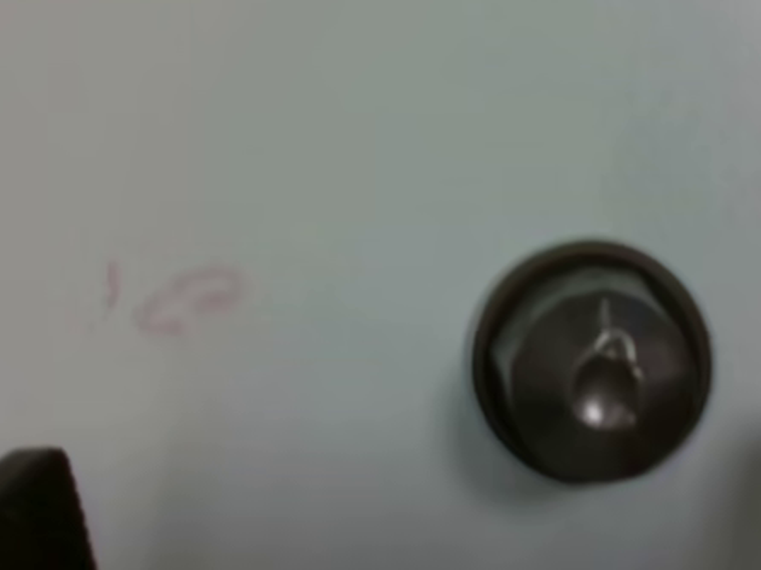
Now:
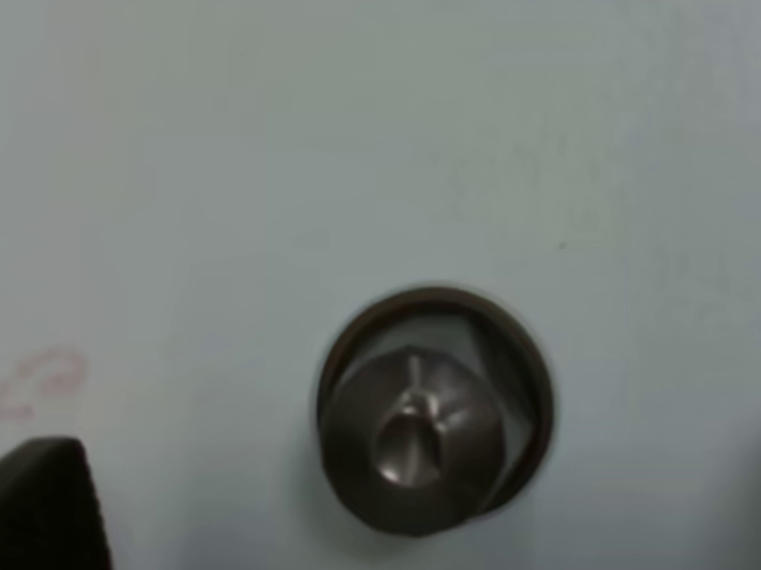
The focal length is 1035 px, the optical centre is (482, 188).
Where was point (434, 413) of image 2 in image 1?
[631, 358]
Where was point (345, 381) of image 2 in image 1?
[536, 318]
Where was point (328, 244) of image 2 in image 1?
[495, 189]
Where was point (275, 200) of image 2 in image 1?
[444, 140]
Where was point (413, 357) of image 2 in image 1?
[605, 302]
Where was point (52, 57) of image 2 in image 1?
out of view
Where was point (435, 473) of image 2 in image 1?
[631, 418]
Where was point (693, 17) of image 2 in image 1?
out of view
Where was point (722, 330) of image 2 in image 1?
out of view
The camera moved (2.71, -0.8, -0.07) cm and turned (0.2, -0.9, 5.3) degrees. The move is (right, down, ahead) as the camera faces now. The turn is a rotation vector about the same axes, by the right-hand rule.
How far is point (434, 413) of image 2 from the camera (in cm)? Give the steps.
Match in image 1: (631, 358)
Lens distortion: small
Without the rotation = (631, 358) rotated by (-0.2, 0.9, -5.3) degrees = (663, 347)
Disparity in x = 663 - 434 = 229 px
Pixels from centre = 663 - 482 = 181 px
Depth = (focal length * move right - pixels from centre * move ahead) / disparity = (1035 * 2.71 - 181 * (-0.07)) / 229 = (2804.85 - (-12.67)) / 229 = 2817.52 / 229 = 12.3 cm
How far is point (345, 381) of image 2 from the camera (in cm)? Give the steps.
Match in image 1: (536, 318)
Lens distortion: small
Without the rotation = (536, 318) rotated by (-0.2, 0.9, -5.3) degrees = (564, 315)
Disparity in x = 564 - 345 = 219 px
Pixels from centre = 564 - 482 = 82 px
Depth = (focal length * move right - pixels from centre * move ahead) / disparity = (1035 * 2.71 - 82 * (-0.07)) / 219 = (2804.85 - (-5.74)) / 219 = 2810.59 / 219 = 12.8 cm
